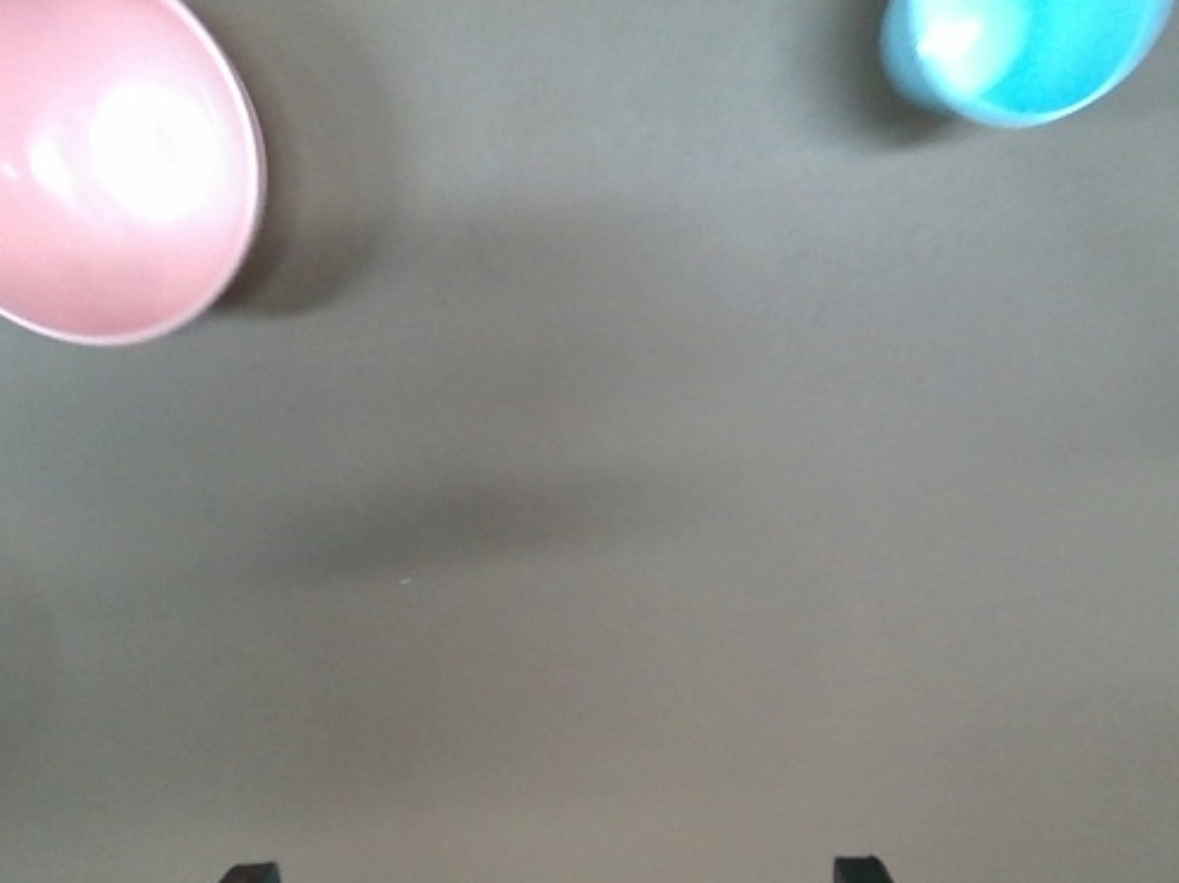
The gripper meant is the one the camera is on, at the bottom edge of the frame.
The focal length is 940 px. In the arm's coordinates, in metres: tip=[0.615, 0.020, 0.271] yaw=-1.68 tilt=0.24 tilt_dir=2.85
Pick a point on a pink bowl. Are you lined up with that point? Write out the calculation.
Pink bowl: pixel (61, 138)
Spot straight below the gripper: (621, 450)
Offset right in the image ≈ -0.221 m
Offset up in the image ≈ 0.135 m
Image right, in the arm's axes = (cos(yaw), sin(yaw)) = (cos(-1.68), sin(-1.68)) = (-0.109, -0.994)
Image up, in the arm's axes = (-sin(yaw), cos(yaw)) = (0.994, -0.109)
Move = offset right × image right + offset up × image up = -0.221 × (-0.109, -0.994) + 0.135 × (0.994, -0.109) = (0.158, 0.205) m
New position = tip + move = (0.615, 0.020) + (0.158, 0.205) = (0.773, 0.225) m
Distance to move = √(0.158² + 0.205²) = 0.259 m
Lined up (within 0.02 m)? 0.259 ≥ 0.02, so no
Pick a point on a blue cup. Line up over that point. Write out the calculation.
Blue cup: pixel (1030, 22)
Spot straight below the gripper: (621, 450)
Offset right in the image ≈ 0.157 m
Offset up in the image ≈ 0.171 m
Image right, in the arm's axes = (cos(yaw), sin(yaw)) = (cos(-1.68), sin(-1.68)) = (-0.109, -0.994)
Image up, in the arm's axes = (-sin(yaw), cos(yaw)) = (0.994, -0.109)
Move = offset right × image right + offset up × image up = 0.157 × (-0.109, -0.994) + 0.171 × (0.994, -0.109) = (0.153, -0.175) m
New position = tip + move = (0.615, 0.020) + (0.153, -0.175) = (0.768, -0.155) m
Distance to move = √(0.153² + (-0.175)²) = 0.232 m
Already lined up (within 0.02 m)? 0.232 ≥ 0.02, so no
